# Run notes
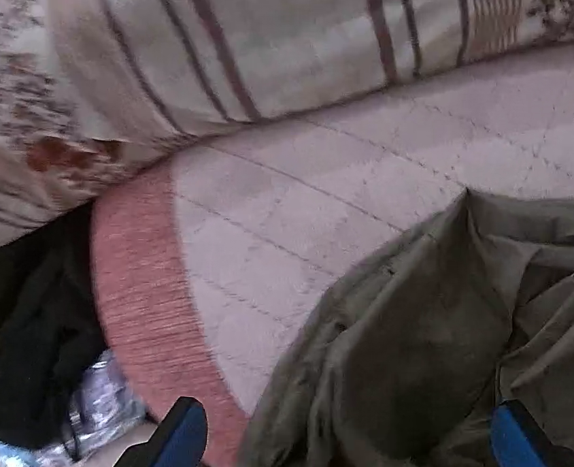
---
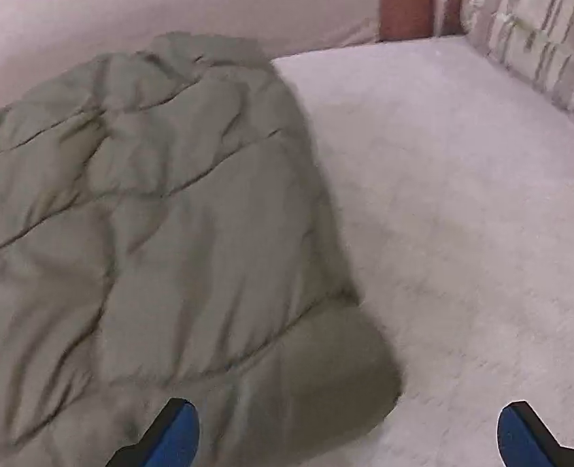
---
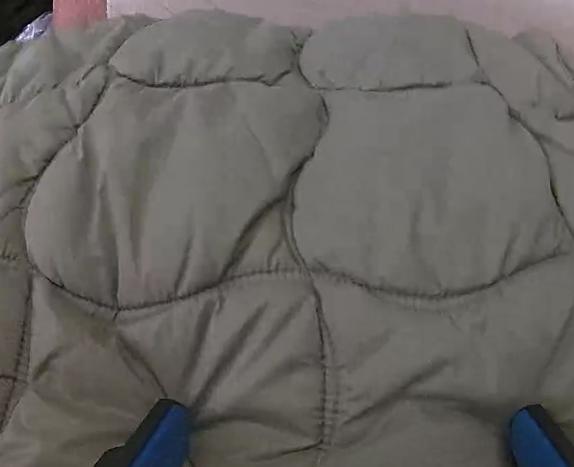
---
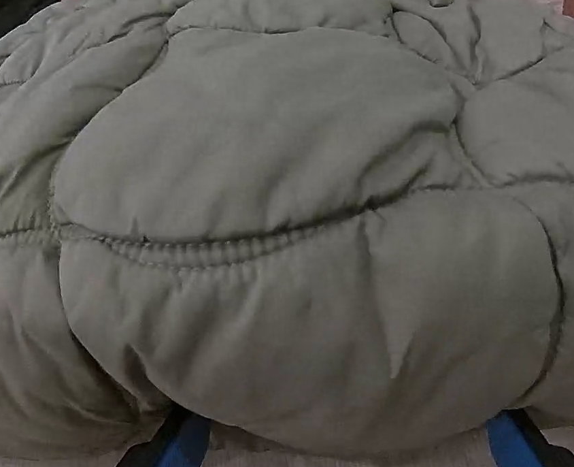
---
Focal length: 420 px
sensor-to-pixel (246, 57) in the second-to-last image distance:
171mm
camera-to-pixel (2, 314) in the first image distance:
327mm
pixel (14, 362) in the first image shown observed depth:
309mm
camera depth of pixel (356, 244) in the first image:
190mm
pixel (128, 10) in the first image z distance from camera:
151mm
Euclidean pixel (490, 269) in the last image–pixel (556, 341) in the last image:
26mm
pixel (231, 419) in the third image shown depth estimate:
106mm
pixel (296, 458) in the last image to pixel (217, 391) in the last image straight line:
74mm
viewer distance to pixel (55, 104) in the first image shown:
180mm
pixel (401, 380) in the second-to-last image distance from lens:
105mm
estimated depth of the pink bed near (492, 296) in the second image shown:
243mm
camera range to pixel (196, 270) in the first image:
210mm
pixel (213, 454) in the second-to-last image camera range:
101mm
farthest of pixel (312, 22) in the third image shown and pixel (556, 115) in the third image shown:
pixel (312, 22) in the third image shown
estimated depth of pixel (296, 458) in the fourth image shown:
132mm
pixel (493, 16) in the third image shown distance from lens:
375mm
